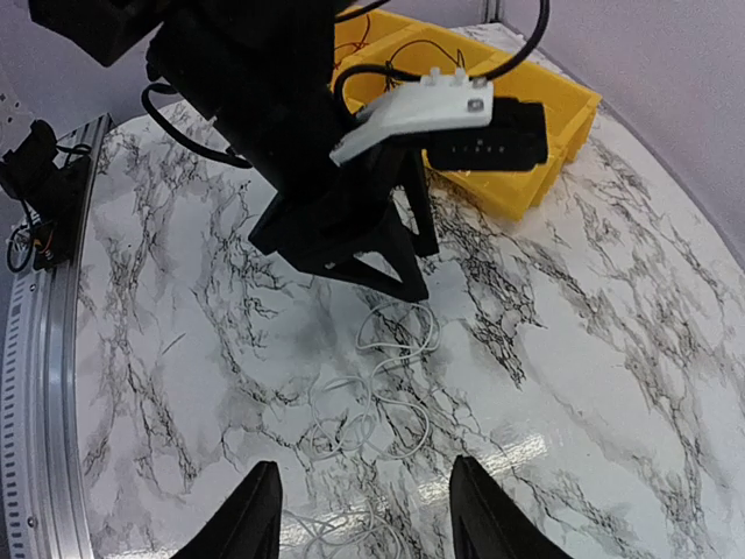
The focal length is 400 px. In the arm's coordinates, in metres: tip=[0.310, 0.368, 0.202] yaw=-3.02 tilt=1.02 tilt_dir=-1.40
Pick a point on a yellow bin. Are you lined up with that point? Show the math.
Yellow bin: at (505, 195)
Spot straight below the gripper: (386, 494)
Offset right in the image ≈ 0.115 m
Offset up in the image ≈ 0.232 m
Image right, in the arm's axes = (cos(yaw), sin(yaw)) = (cos(-3.02), sin(-3.02)) = (-0.993, -0.121)
Image up, in the arm's axes = (-sin(yaw), cos(yaw)) = (0.121, -0.993)
Move = offset right × image right + offset up × image up = 0.115 × (-0.993, -0.121) + 0.232 × (0.121, -0.993) = (-0.086, -0.244) m
New position = tip + move = (0.310, 0.368) + (-0.086, -0.244) = (0.224, 0.124) m
Distance to move = √((-0.086)² + (-0.244)²) = 0.259 m
Lined up (within 0.02 m)? 0.259 ≥ 0.02, so no
